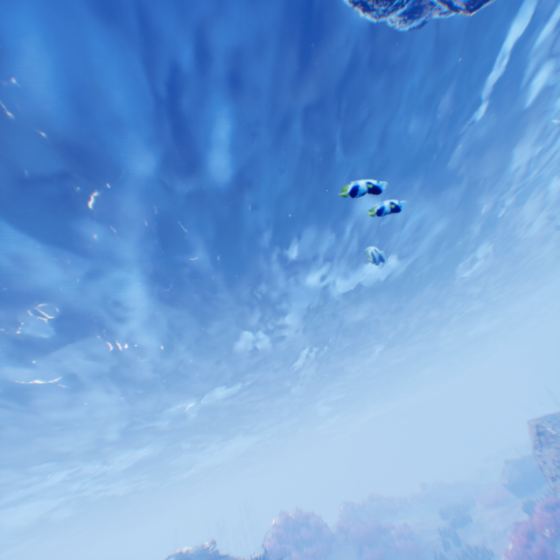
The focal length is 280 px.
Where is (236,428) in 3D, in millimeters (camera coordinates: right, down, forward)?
(-4621, 15824, 29875)

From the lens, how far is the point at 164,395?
1856 centimetres

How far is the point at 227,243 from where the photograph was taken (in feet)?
36.4

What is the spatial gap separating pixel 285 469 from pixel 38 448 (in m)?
68.8

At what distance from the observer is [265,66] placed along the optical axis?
7.27 meters

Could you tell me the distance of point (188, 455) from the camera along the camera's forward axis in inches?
1211

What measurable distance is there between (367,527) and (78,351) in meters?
19.7

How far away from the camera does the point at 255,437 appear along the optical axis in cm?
3591

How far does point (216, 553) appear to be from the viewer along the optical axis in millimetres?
11812

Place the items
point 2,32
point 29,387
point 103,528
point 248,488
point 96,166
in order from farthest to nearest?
1. point 248,488
2. point 103,528
3. point 29,387
4. point 96,166
5. point 2,32

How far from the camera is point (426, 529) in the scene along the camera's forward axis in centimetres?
1803

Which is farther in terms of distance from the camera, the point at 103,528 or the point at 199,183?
the point at 103,528

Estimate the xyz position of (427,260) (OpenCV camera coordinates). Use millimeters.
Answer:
(9495, -1268, 18031)

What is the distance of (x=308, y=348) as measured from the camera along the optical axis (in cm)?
2144

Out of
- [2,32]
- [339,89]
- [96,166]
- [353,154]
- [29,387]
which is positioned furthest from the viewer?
[29,387]

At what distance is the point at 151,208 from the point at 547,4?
14.0m

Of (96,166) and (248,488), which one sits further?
(248,488)

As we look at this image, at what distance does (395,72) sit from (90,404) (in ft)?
69.3

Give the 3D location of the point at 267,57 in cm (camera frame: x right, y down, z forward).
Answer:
(-32, -568, 714)

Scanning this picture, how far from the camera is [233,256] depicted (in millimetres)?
11711

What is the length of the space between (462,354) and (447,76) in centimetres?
4764

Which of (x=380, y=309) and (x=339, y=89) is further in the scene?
(x=380, y=309)

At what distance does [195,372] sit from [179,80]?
15548mm
